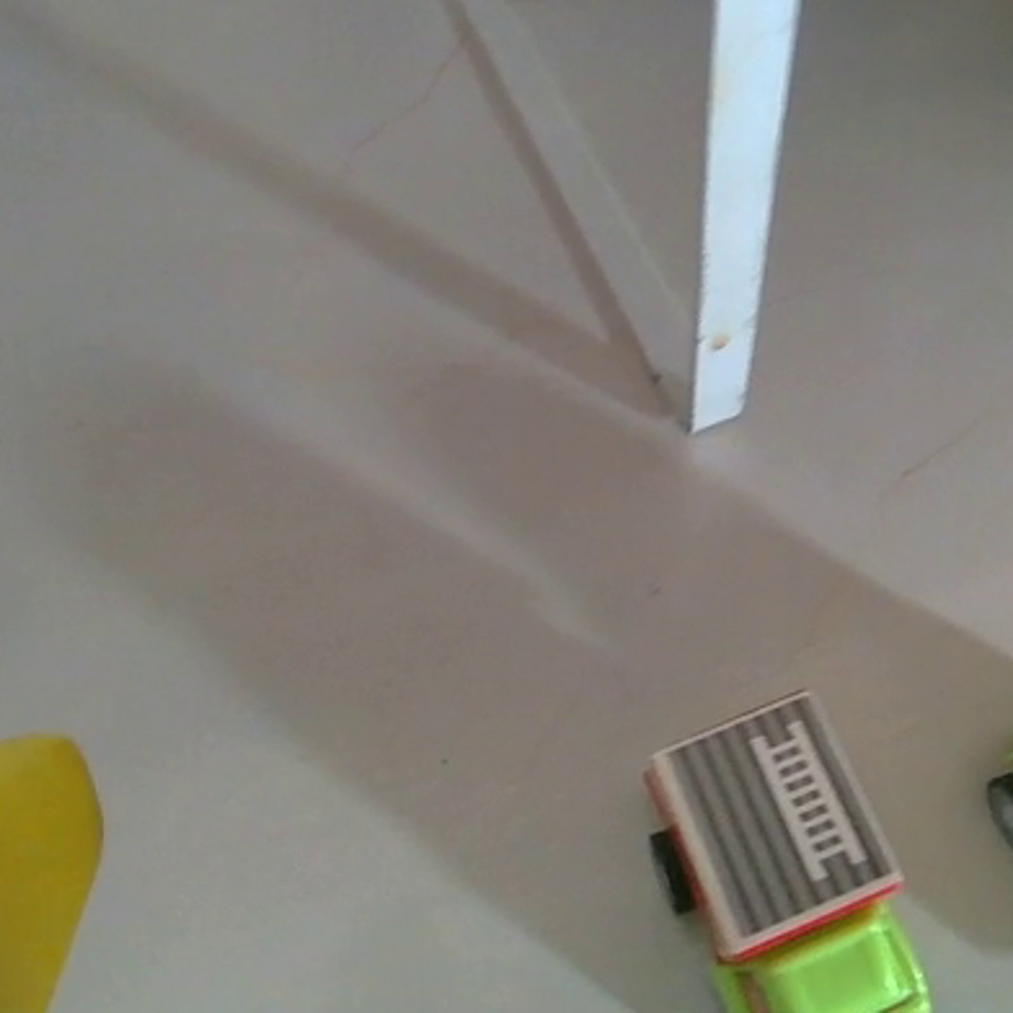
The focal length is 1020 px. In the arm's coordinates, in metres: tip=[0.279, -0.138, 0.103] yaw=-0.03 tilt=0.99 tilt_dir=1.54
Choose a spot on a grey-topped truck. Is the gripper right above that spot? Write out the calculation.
Grey-topped truck: pixel (776, 835)
Where the gripper would land: (601, 891)
Offset right in the image ≈ 0.024 m
Offset up in the image ≈ 0.004 m
Image right, in the arm's axes = (cos(yaw), sin(yaw)) = (cos(-0.03), sin(-0.03)) = (1.000, -0.030)
Image up, in the arm's axes = (-sin(yaw), cos(yaw)) = (0.030, 1.000)
Move = offset right × image right + offset up × image up = 0.024 × (1.000, -0.030) + 0.004 × (0.030, 1.000) = (0.024, 0.003) m
Target = tip + move = (0.279, -0.138) + (0.024, 0.003) = (0.303, -0.135) m
Distance to move = √(0.024² + 0.003²) = 0.024 m
Lined up (within 0.02 m)? 0.024 ≥ 0.02, so no
